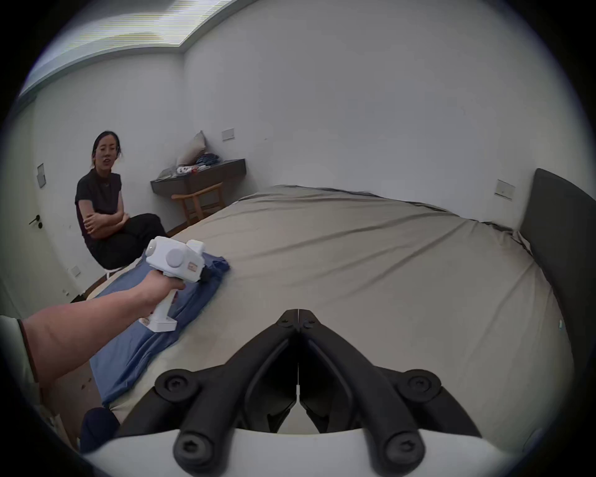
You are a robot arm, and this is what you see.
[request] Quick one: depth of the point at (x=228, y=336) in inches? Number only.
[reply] 13.3
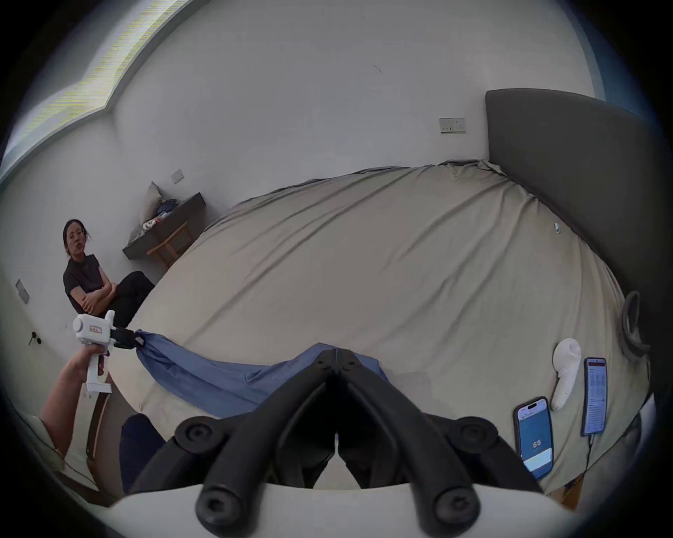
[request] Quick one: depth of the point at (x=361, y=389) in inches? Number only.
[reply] 2.8
